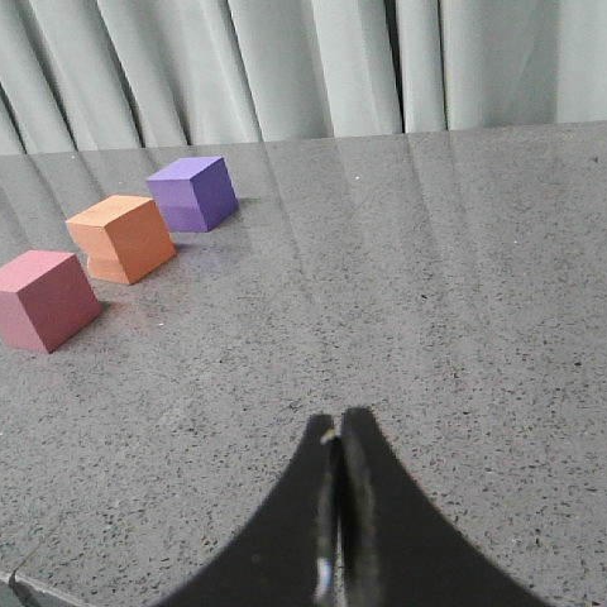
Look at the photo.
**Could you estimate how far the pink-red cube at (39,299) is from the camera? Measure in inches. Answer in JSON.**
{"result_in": 19.1}

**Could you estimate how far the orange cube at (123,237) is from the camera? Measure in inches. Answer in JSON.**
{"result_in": 22.1}

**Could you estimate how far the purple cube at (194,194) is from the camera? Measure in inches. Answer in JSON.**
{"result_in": 24.6}

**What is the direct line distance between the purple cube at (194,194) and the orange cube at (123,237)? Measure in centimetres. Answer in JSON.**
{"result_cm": 9.4}

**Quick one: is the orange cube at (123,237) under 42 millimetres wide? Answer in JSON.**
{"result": false}

